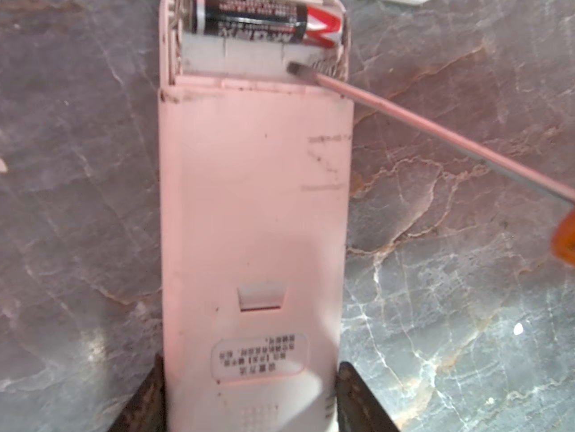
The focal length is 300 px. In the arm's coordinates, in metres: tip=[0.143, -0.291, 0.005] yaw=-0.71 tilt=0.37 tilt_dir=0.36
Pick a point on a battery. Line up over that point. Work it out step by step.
Battery: pixel (228, 14)
Spot straight below the gripper: (247, 384)
Offset right in the image ≈ -0.005 m
Offset up in the image ≈ 0.099 m
Image right, in the arm's axes = (cos(yaw), sin(yaw)) = (cos(-0.71), sin(-0.71)) = (0.758, -0.652)
Image up, in the arm's axes = (-sin(yaw), cos(yaw)) = (0.652, 0.758)
Move = offset right × image right + offset up × image up = -0.005 × (0.758, -0.652) + 0.099 × (0.652, 0.758) = (0.061, 0.078) m
Target = tip + move = (0.143, -0.291) + (0.061, 0.078) = (0.204, -0.213) m
Length of the move = √(0.061² + 0.078²) = 0.099 m
Lined up before moving (within 0.02 m)? 0.099 ≥ 0.02, so no
